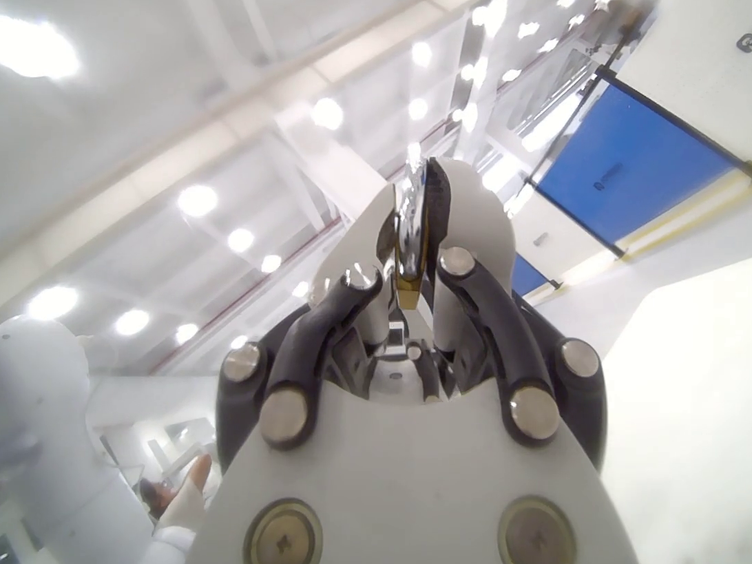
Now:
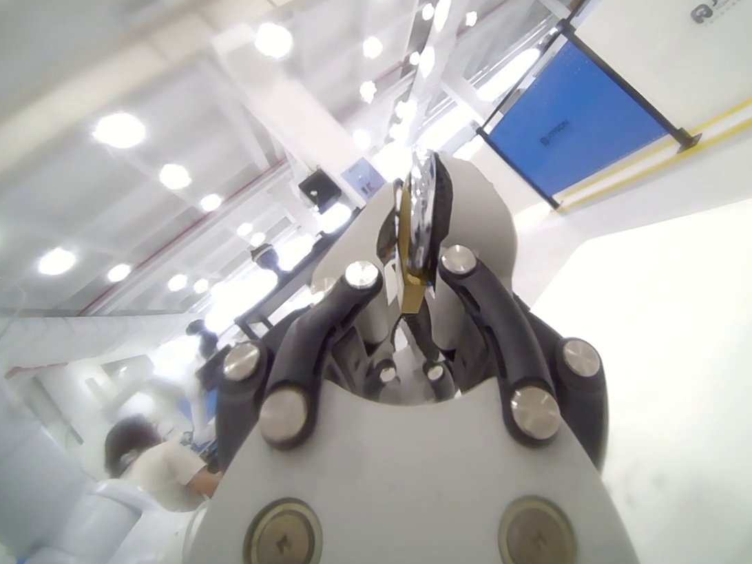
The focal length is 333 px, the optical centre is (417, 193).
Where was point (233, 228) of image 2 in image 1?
[290, 288]
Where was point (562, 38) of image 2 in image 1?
[603, 83]
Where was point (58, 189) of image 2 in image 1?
[139, 254]
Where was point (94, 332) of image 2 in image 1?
[161, 392]
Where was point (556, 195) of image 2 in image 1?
[619, 242]
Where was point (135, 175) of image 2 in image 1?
[206, 240]
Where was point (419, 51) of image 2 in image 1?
[461, 108]
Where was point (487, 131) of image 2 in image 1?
[537, 179]
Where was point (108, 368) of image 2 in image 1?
[170, 431]
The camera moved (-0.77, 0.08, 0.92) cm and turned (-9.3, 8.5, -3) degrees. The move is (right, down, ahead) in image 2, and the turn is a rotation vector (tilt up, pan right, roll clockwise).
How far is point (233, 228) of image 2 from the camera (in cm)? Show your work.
Same point in image 1: (290, 288)
Lens distortion: small
Without the rotation = (290, 288) rotated by (9.3, -8.5, 3) degrees = (231, 228)
Shift in x = 231 − 233 = -2 px, too small to triangulate
Depth by eye ≈ 522.0 cm
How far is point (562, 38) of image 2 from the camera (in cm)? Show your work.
Same point in image 1: (603, 83)
Lens distortion: small
Without the rotation = (603, 83) rotated by (9.3, -8.5, 3) degrees = (559, 38)
Shift in x = 559 − 562 = -3 px, too small to triangulate
Depth by eye ≈ 232.8 cm
